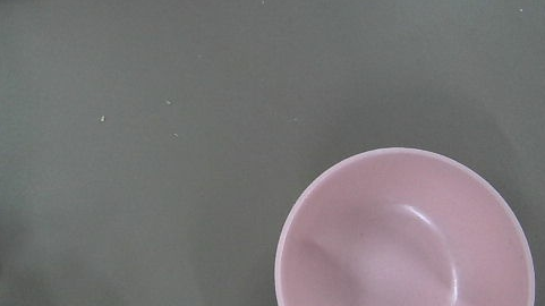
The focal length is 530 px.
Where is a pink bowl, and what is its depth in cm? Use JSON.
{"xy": [406, 280], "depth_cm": 33.3}
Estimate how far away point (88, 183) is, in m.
0.356
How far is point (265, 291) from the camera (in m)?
0.335
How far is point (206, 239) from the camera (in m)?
0.343
